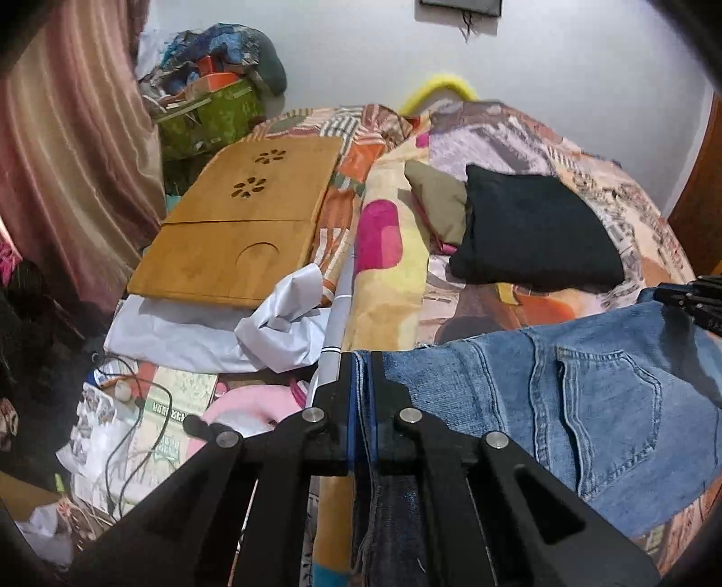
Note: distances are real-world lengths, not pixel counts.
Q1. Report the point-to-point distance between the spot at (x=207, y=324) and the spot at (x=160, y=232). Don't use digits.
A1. twenty-three centimetres

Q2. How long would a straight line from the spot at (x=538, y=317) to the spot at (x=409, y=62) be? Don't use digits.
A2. one hundred forty-four centimetres

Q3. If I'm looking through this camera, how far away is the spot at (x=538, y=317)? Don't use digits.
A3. twenty-four centimetres

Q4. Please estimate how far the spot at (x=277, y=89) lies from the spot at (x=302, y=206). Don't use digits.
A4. one hundred twenty-five centimetres

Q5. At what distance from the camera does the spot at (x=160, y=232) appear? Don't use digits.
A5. forty-four centimetres

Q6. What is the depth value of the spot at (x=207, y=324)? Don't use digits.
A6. forty-one centimetres

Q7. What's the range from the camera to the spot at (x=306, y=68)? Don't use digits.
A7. one hundred eleven centimetres

